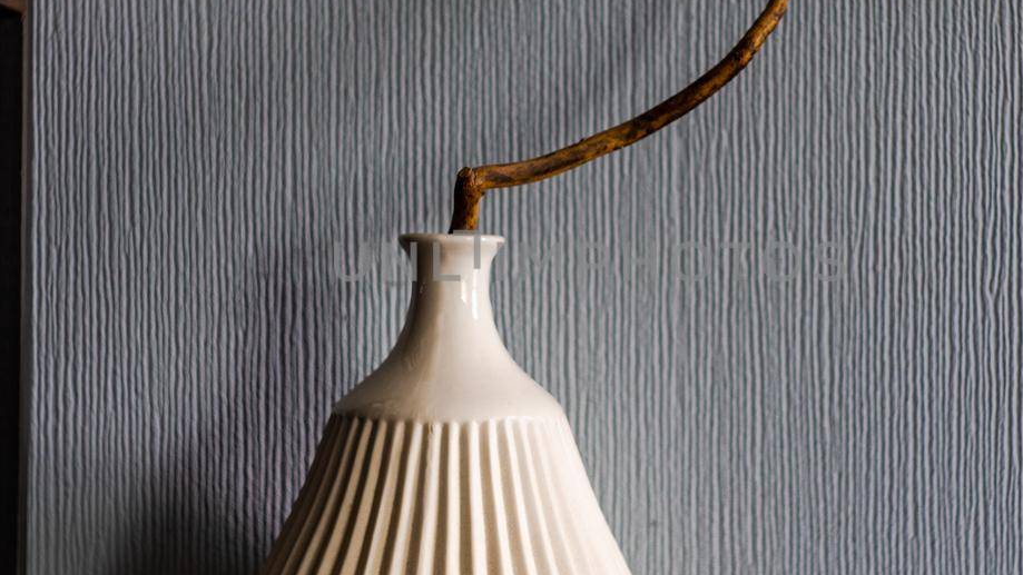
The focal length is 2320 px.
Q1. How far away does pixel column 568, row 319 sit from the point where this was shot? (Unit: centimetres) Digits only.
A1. 79.6

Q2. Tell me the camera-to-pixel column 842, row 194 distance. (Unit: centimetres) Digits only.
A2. 79.8

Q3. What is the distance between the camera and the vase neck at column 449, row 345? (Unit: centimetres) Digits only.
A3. 73.3

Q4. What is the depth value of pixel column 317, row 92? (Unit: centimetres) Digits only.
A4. 79.7

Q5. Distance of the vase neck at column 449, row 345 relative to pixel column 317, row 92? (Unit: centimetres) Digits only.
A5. 11.7

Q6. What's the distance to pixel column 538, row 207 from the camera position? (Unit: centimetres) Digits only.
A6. 79.5

